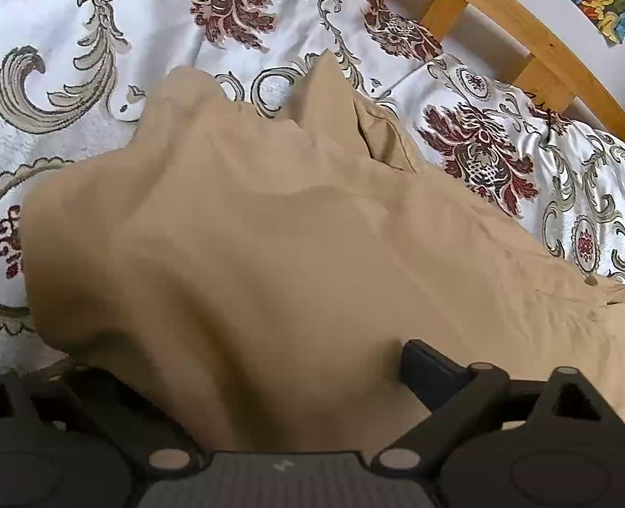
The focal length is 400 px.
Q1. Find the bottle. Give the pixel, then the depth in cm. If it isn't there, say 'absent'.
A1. absent

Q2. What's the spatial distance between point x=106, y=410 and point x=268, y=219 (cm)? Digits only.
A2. 10.6

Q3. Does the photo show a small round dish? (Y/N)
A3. N

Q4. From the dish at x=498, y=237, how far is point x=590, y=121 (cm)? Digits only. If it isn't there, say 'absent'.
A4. absent

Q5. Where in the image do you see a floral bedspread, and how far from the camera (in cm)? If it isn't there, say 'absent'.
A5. x=16, y=42, 14.0 centimeters

